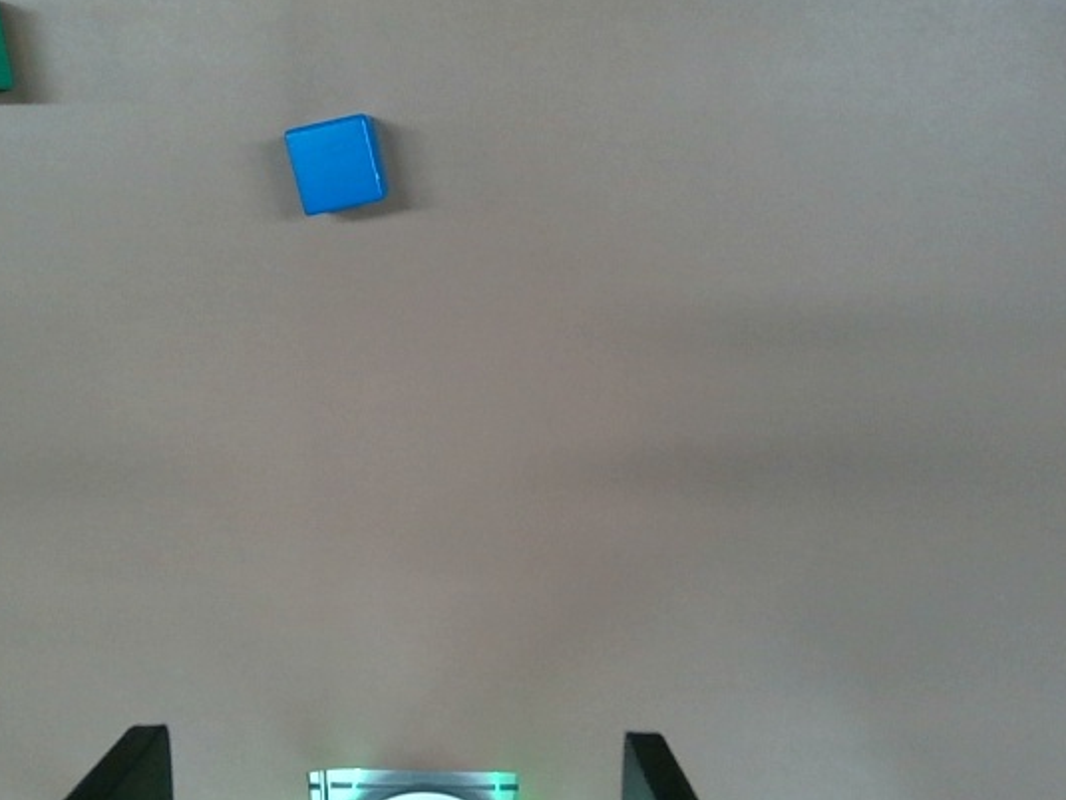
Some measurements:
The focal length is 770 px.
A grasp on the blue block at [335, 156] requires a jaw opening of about 5.3 centimeters.
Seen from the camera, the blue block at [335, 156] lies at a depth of 46.0 centimeters.
